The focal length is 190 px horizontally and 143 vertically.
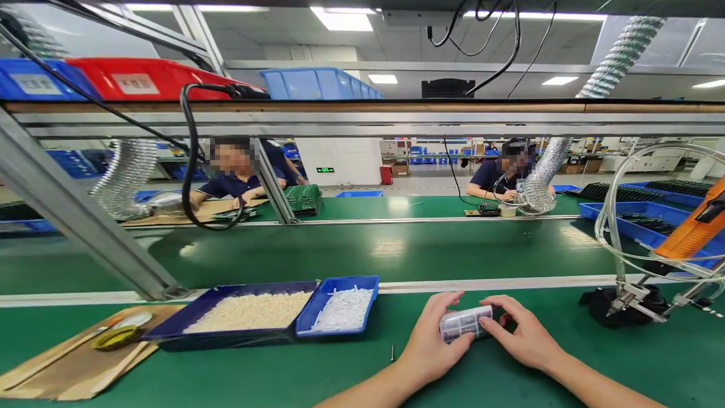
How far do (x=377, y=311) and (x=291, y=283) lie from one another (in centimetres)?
21.5

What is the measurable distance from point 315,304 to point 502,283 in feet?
1.373

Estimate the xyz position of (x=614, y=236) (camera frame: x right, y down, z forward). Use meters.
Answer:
(0.417, 0.075, 0.201)

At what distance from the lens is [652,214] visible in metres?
0.468

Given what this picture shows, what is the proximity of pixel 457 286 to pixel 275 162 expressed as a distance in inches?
85.66

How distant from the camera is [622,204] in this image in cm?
49.3

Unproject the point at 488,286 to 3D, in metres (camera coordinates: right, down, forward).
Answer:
(0.285, 0.263, 0.387)

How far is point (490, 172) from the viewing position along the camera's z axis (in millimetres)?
1074

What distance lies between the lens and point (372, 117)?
1.065 ft

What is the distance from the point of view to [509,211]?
73.4cm

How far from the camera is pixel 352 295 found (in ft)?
1.574

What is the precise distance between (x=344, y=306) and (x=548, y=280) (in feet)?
1.569

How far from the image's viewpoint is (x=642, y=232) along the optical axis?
365 millimetres

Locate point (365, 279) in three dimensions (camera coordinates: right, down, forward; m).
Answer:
(0.009, 0.231, 0.478)

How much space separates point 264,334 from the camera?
1.367ft

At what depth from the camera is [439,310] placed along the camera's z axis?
11.36 inches
